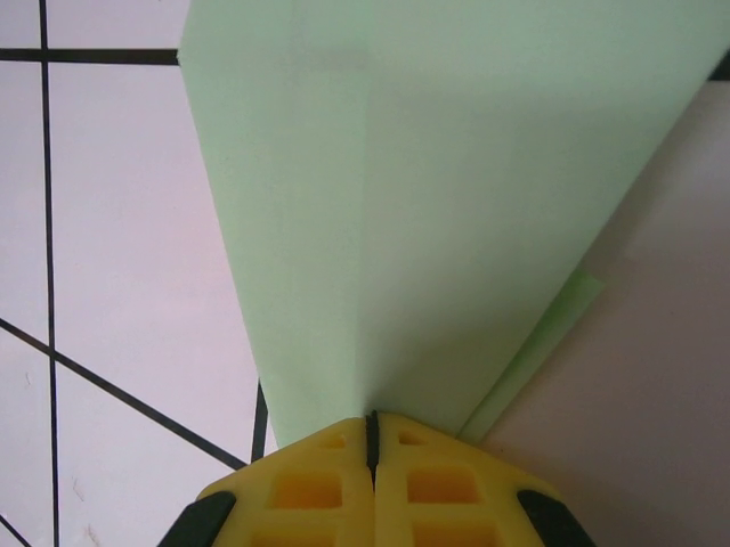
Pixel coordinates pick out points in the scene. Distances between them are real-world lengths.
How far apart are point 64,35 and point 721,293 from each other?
0.562 feet

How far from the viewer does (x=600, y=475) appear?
0.07 metres

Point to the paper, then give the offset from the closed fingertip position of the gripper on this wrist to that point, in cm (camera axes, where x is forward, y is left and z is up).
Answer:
(434, 194), offset (-1.7, -1.0, 4.9)

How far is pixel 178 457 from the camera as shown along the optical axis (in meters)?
0.13

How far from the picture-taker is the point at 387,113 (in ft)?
0.25

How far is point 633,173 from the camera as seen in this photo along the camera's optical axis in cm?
6.4

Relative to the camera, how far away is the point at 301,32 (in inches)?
3.32

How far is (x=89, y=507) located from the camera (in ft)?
0.54

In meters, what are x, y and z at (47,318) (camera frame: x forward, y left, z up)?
(0.160, 0.114, -0.014)

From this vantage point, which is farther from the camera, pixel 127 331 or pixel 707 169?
pixel 127 331

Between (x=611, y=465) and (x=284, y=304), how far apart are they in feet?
0.23

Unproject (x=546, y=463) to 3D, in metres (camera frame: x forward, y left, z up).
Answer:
(0.078, -0.032, -0.032)

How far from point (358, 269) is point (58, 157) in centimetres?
11.7

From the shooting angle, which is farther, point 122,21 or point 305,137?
point 122,21

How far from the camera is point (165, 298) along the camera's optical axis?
0.408ft

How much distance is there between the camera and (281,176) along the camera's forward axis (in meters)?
0.09

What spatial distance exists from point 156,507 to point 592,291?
14.3cm

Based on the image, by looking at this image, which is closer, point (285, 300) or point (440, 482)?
point (440, 482)
